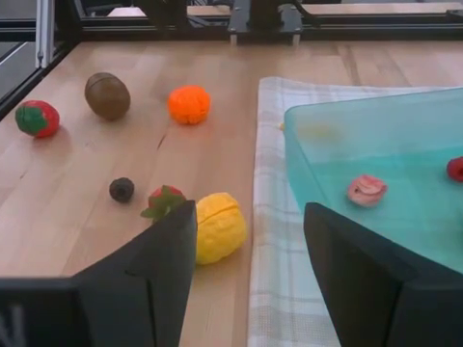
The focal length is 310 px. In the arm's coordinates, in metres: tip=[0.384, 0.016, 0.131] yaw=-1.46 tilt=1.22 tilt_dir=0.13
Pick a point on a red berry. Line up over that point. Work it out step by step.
Red berry: at (462, 168)
Where the gripper would land: below the picture
Offset right in the picture: about 0.210 m
Offset up in the picture: about 0.149 m
Picture right, in the arm's axes = (cos(yaw), sin(yaw)) = (cos(-1.46), sin(-1.46)) = (0.111, -0.994)
Picture up, in the arm's axes = (-sin(yaw), cos(yaw)) = (0.994, 0.111)
Move = offset right * picture right + offset up * picture up = 0.210 * (0.111, -0.994) + 0.149 * (0.994, 0.111) = (0.171, -0.192) m
Target = tip + move = (0.384, 0.016) + (0.171, -0.192) = (0.555, -0.176) m
Length of the move = sqrt(0.171^2 + (-0.192)^2) = 0.257 m
Already lined up (within 0.02 m)? 0.257 >= 0.02, so no
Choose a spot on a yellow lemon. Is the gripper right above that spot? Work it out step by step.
Yellow lemon: at (222, 225)
Where the gripper would land: below the picture
Offset right in the picture: about -0.013 m
Offset up in the picture: about 0.079 m
Picture right, in the arm's axes = (cos(yaw), sin(yaw)) = (cos(-1.46), sin(-1.46)) = (0.111, -0.994)
Picture up, in the arm's axes = (-sin(yaw), cos(yaw)) = (0.994, 0.111)
Move = offset right * picture right + offset up * picture up = -0.013 * (0.111, -0.994) + 0.079 * (0.994, 0.111) = (0.077, 0.022) m
Target = tip + move = (0.384, 0.016) + (0.077, 0.022) = (0.461, 0.038) m
Length of the move = sqrt(0.077^2 + 0.022^2) = 0.080 m
Lined up (within 0.02 m)? 0.080 >= 0.02, so no
